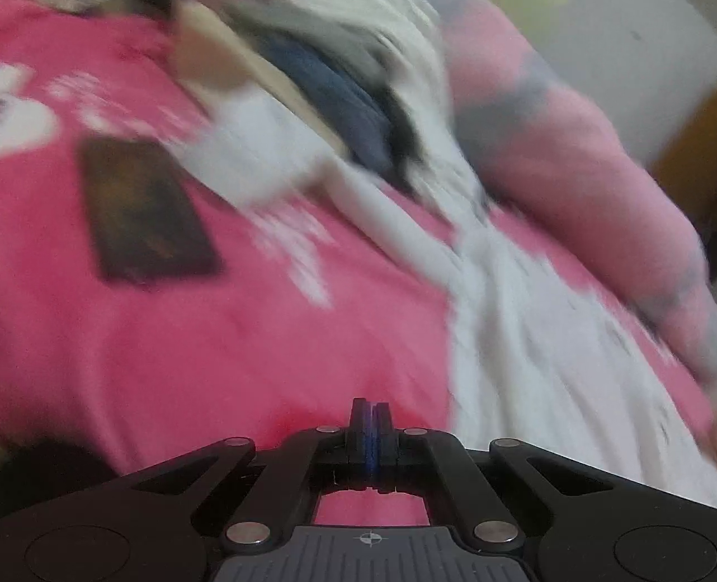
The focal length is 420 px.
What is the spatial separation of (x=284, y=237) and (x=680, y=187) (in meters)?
2.67

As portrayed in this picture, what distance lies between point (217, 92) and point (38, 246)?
0.31 metres

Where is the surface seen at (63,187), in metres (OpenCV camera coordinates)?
(-0.180, -0.065, 0.204)

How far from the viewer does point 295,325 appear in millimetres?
237

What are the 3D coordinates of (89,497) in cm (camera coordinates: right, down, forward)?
(-5.1, 3.8, 6.0)

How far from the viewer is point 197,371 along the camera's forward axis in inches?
6.94

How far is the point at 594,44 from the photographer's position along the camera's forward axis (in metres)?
1.90

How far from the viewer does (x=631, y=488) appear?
0.06 metres

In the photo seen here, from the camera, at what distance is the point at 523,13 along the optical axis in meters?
1.68

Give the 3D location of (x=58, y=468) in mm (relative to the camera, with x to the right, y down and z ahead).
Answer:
(-116, 66, 119)

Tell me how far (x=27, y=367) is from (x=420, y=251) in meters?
0.31

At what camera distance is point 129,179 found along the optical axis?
24.3 cm

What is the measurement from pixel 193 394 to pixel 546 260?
0.62m

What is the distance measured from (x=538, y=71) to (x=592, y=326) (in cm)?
47.6

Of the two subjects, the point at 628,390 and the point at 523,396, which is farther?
the point at 628,390

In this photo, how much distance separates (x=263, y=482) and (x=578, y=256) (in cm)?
91.4

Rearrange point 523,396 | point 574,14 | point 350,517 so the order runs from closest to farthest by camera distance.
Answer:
point 350,517 < point 523,396 < point 574,14

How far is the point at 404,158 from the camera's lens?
542 mm

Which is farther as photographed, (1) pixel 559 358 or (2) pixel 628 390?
(2) pixel 628 390

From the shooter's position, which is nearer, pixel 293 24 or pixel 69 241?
pixel 69 241

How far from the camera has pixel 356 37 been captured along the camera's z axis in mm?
443

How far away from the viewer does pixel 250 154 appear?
0.29 meters

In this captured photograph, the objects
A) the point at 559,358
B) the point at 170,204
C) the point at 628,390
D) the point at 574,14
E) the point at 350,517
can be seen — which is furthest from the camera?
the point at 574,14
